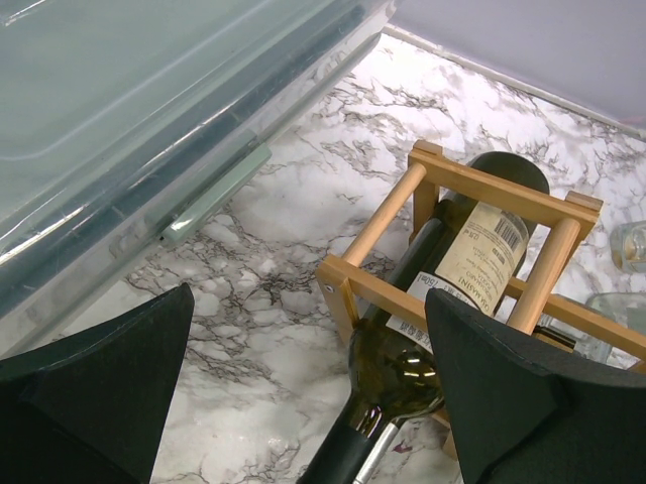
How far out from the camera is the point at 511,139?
57.9 centimetres

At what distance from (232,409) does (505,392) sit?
0.330m

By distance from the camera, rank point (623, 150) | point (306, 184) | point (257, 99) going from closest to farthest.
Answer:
point (257, 99) → point (306, 184) → point (623, 150)

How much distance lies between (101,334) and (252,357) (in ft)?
0.958

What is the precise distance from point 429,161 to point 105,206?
0.689 feet

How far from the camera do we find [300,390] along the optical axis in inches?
15.55

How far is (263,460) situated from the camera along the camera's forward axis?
37.2cm

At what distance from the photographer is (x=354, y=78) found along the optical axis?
464mm

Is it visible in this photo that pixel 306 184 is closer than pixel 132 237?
No

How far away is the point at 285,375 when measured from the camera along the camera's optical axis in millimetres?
390

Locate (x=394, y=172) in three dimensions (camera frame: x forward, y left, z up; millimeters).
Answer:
(475, -81, 89)

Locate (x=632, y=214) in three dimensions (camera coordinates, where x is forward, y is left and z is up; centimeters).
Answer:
(70.6, -55.3, 5.9)

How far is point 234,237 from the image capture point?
0.381 m

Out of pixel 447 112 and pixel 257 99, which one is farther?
pixel 447 112

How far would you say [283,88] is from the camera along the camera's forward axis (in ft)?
0.648

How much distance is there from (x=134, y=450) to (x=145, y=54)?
0.144 meters

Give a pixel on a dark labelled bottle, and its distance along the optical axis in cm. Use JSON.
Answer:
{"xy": [474, 253], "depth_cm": 26.5}

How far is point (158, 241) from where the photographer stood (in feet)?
0.800
